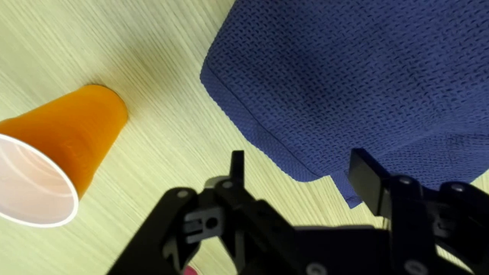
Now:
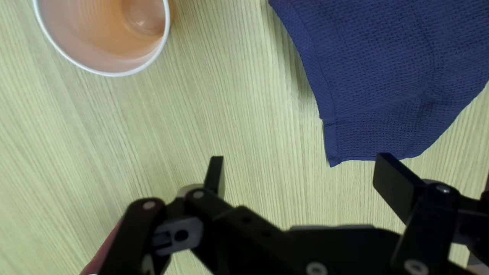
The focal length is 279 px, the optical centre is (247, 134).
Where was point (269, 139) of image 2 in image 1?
[270, 190]
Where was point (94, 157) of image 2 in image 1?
[122, 228]
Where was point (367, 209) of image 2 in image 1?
hidden
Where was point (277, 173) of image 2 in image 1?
[292, 218]
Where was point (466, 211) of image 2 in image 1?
on the gripper
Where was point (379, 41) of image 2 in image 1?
[342, 96]
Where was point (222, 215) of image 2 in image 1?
on the gripper
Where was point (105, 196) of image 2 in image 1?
hidden
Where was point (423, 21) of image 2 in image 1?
[402, 53]
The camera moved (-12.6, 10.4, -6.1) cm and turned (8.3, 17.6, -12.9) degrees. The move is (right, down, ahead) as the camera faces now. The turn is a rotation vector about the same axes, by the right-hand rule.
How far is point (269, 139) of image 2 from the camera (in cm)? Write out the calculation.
In image 1: (270, 190)
Lens distortion: small
Corrected for the turn = (270, 190) rotated by (-8.3, -17.6, 12.9) degrees = (164, 230)
Parallax in x = 164 − 269 = -105 px
Pixels from centre = 164 − 247 = -83 px
Depth = (focal length × move right − pixels from centre × move ahead) ÷ parallax = (279 × (-12.6) − (-83) × (-6.1)) ÷ (-105) = (-3515.4 − 506.3) ÷ (-105) = -4021.7 ÷ (-105) = 38.3 cm
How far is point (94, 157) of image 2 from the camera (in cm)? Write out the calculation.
In image 1: (122, 228)
Lens distortion: small
Corrected for the turn = (122, 228) rotated by (-8.3, -17.6, 12.9) degrees = (-47, 253)
Parallax in x = -47 − 94 = -141 px
Pixels from centre = -47 − 247 = -294 px
Depth = (focal length × move right − pixels from centre × move ahead) ÷ parallax = (279 × (-12.6) − (-294) × (-6.1)) ÷ (-141) = (-3515.4 − 1793.4) ÷ (-141) = -5308.8 ÷ (-141) = 37.7 cm
